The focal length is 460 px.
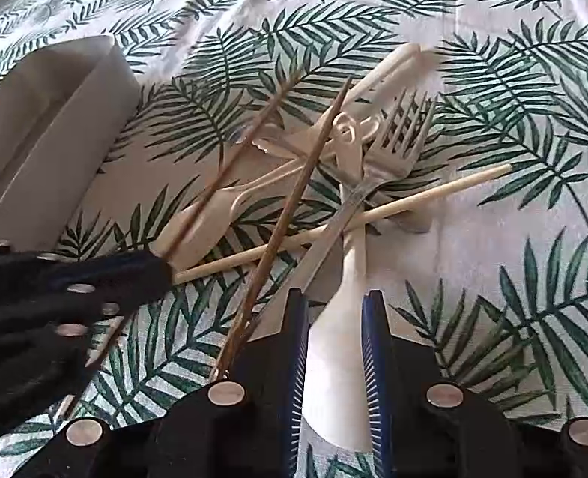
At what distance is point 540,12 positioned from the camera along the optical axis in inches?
11.99

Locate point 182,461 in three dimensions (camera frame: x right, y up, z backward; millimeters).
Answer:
(-18, -36, -67)

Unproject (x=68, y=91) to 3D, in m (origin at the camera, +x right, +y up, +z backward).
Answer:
(-0.205, 0.126, -0.363)

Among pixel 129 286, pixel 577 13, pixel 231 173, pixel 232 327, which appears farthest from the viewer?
pixel 577 13

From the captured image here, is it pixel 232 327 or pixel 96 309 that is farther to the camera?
pixel 232 327

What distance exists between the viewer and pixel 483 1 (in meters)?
0.327

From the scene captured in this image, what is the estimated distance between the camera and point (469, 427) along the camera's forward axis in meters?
0.072

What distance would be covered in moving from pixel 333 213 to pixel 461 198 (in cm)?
6.6

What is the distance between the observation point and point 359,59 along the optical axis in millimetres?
307

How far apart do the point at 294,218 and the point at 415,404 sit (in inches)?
6.51

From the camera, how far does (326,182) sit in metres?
0.249

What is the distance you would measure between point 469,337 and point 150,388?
144 millimetres

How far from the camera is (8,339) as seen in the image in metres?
0.112

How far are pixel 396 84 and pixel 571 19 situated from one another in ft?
0.571

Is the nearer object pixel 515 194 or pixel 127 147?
pixel 515 194

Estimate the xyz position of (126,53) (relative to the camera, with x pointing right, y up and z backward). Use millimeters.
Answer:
(-162, 170, -391)

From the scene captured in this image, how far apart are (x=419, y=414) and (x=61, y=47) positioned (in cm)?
38.2

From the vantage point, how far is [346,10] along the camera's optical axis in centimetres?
35.1

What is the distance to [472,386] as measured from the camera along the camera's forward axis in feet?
0.560

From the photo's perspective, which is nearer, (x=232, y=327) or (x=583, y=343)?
(x=583, y=343)

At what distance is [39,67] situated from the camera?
0.340 metres

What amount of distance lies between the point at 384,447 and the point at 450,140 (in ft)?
0.684

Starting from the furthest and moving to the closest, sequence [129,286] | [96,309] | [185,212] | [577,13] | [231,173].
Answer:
[577,13] > [231,173] > [185,212] > [129,286] > [96,309]
